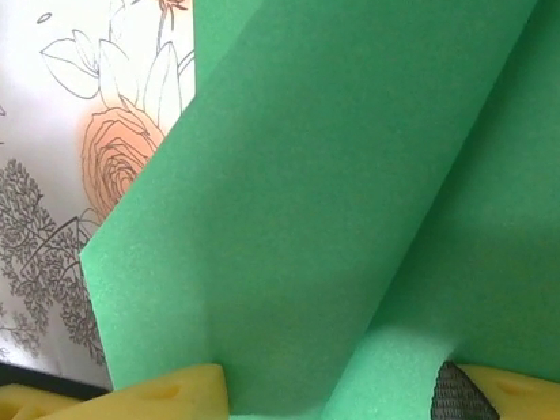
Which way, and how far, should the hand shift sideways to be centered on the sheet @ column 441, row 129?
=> 0.013 meters to the right
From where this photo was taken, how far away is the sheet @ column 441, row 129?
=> approx. 0.073 meters
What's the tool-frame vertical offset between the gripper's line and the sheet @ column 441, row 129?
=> 0.048 meters up
